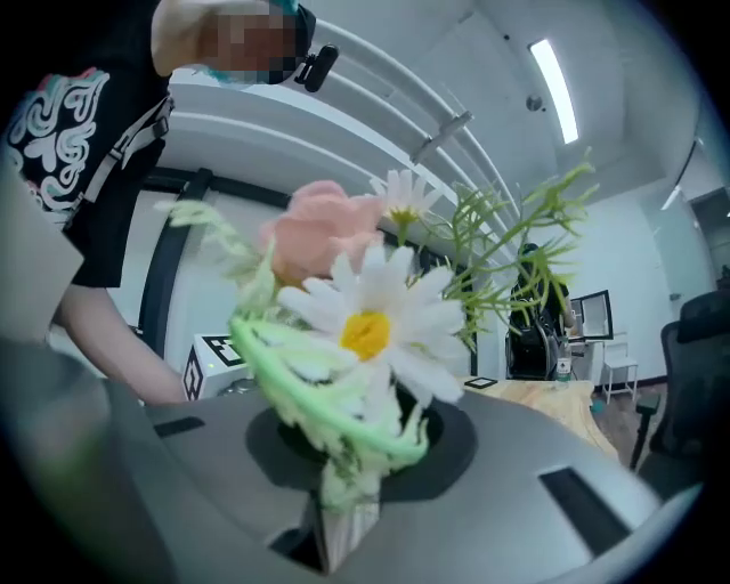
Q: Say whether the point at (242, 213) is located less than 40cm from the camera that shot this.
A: No
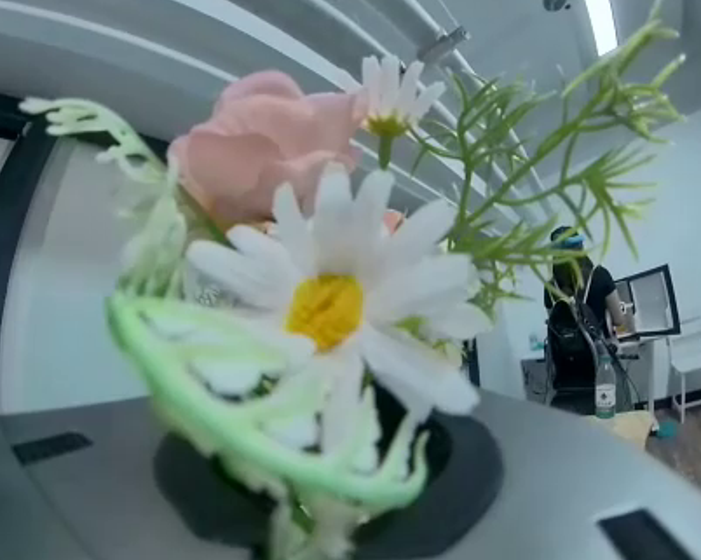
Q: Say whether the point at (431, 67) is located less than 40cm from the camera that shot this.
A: No
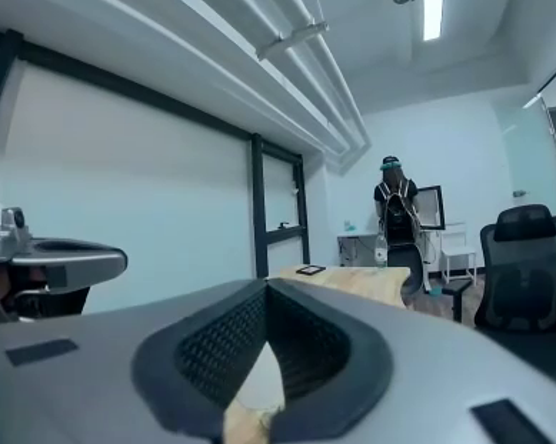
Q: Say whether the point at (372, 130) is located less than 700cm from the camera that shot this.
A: Yes
